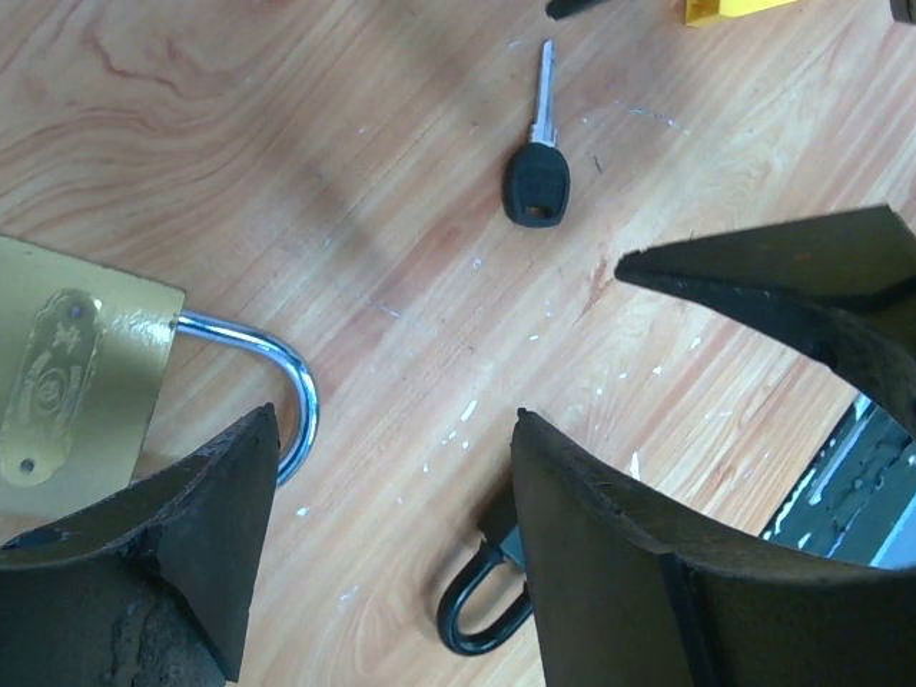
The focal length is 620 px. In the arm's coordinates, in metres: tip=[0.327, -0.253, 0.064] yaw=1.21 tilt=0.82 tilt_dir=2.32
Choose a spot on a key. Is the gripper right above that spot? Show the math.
Key: at (538, 171)
Where the gripper would land: (317, 374)
Error right in the image ≈ 0.079 m
Error up in the image ≈ 0.067 m
Image right, in the arm's axes = (cos(yaw), sin(yaw)) = (cos(1.21), sin(1.21)) = (0.353, 0.936)
Image up, in the arm's axes = (-sin(yaw), cos(yaw)) = (-0.936, 0.353)
Move = error right · image right + error up · image up = 0.079 · (0.353, 0.936) + 0.067 · (-0.936, 0.353) = (-0.035, 0.098) m
New position = tip + move = (0.327, -0.253) + (-0.035, 0.098) = (0.292, -0.155) m
Distance to move = √((-0.035)² + 0.098²) = 0.104 m
Lined up (within 0.02 m)? 0.104 ≥ 0.02, so no
